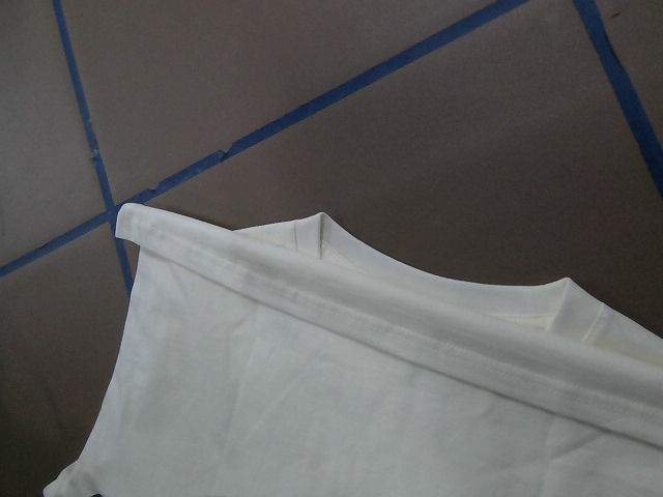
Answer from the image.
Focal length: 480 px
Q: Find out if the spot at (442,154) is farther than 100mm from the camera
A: Yes.
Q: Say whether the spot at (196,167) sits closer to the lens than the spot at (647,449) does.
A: No.
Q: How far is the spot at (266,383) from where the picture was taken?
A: 354mm.
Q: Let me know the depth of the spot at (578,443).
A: 276mm.
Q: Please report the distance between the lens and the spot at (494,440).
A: 293mm.
